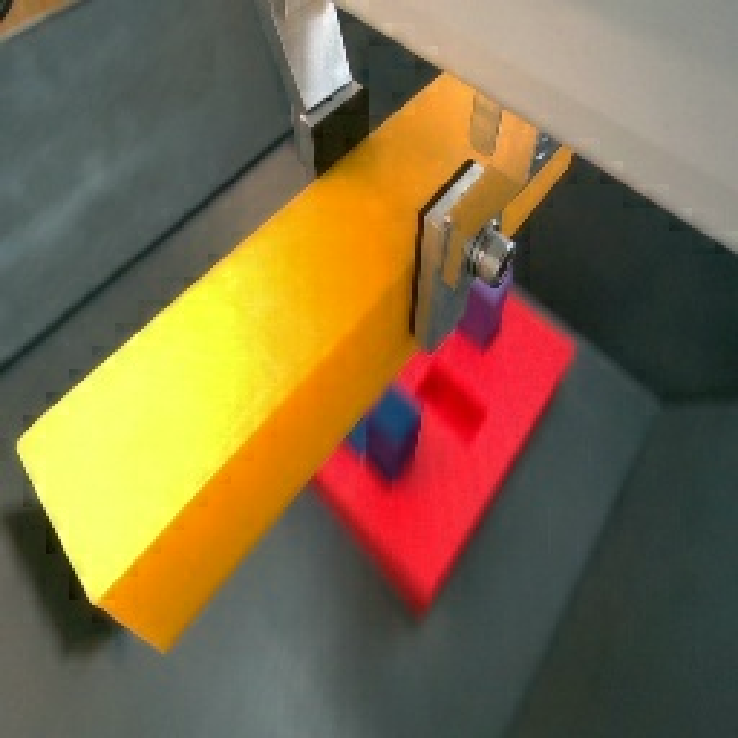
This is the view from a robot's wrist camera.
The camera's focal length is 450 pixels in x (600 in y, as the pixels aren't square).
[request] distance camera the surface at [194, 226]
[reply] Its depth is about 56.8 centimeters.
[request] Need the farther of the surface at [678, 655] and the surface at [281, 612] from the camera.
[reply] The surface at [281, 612] is further away.
[request] From the camera's point of view, which is nearer: the surface at [188, 508] or the surface at [38, 263]?
[reply] Closer: the surface at [188, 508]
[request] Could you estimate how far the surface at [344, 451] is from the camera?
[reply] Somewhere near 38.9 centimeters.
[request] Between the surface at [730, 413] and the surface at [281, 612], how far is it?
[reply] Approximately 41.5 centimeters.
[request] how far away is the surface at [194, 226] from the surface at [38, 263]
[reply] Best guess: 17.1 centimeters.
[request] Distance from camera to the surface at [730, 413]: does it exceed 90 centimeters?
[reply] No.
[request] What's the distance between the surface at [678, 655] and the surface at [344, 451]?
[reply] They're about 26.1 centimeters apart.
